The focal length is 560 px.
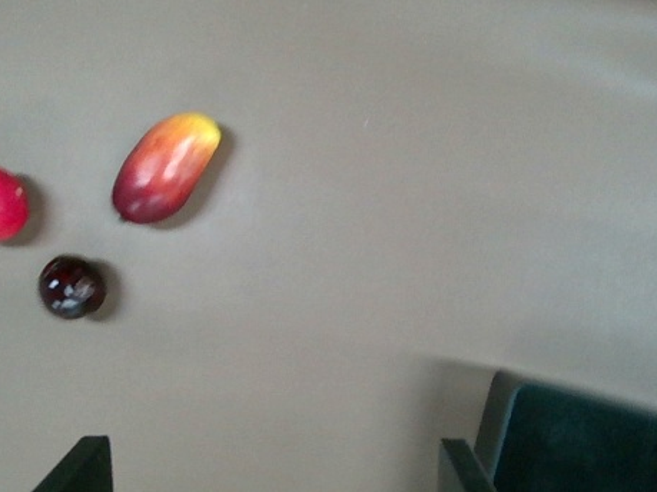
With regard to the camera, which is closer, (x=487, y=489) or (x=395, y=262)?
(x=487, y=489)

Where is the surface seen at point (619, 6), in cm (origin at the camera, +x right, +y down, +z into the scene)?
(25.9, -21.4, 50.5)

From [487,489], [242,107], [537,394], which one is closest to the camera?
[487,489]

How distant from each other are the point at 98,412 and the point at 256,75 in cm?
36.8

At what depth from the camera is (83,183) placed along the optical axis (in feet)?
1.800

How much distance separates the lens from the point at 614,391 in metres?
0.497

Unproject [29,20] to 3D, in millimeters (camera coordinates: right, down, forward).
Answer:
(-306, -231, 558)

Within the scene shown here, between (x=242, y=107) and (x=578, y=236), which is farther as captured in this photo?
(x=242, y=107)

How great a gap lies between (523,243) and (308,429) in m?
0.263

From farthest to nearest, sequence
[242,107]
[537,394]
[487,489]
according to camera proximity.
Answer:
[242,107]
[537,394]
[487,489]

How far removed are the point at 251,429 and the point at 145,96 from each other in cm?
34.2

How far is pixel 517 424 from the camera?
50.2 cm

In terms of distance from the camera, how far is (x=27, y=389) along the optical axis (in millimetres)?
549

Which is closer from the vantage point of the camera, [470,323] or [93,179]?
[470,323]

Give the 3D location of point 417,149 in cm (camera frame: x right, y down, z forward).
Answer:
(8.2, -8.9, 51.9)

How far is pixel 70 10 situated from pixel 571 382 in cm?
60.2

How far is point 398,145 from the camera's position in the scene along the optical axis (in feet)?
1.708

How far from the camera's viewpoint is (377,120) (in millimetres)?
523

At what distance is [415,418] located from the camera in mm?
512

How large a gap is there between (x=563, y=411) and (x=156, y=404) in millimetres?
381

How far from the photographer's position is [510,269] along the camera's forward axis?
50.8 centimetres

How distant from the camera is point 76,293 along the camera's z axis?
495 mm

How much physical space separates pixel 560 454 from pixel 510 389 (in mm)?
79
